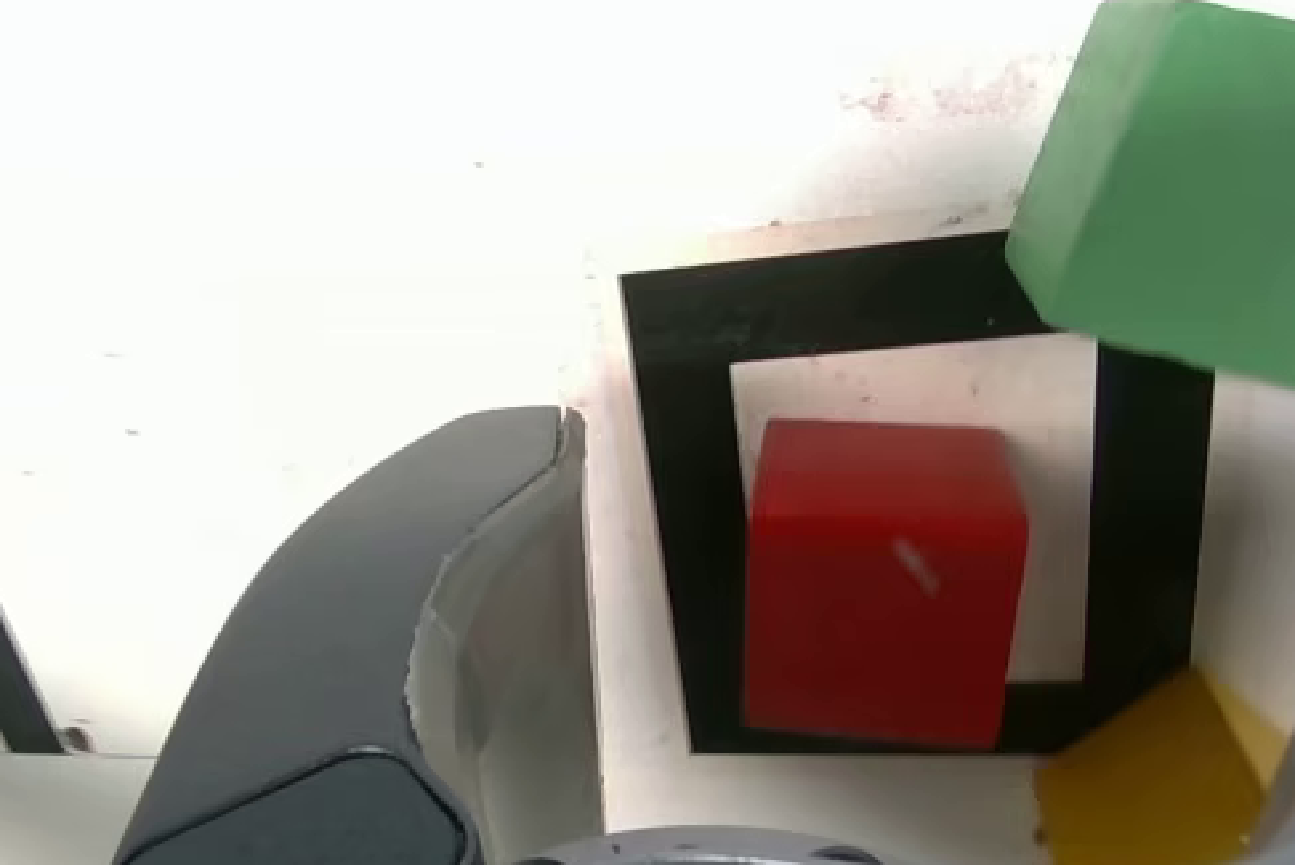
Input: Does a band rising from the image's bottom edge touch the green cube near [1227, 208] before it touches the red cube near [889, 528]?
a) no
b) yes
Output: a)
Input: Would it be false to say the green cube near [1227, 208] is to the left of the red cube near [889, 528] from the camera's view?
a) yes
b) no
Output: a)
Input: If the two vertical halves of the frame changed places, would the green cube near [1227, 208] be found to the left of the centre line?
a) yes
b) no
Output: a)
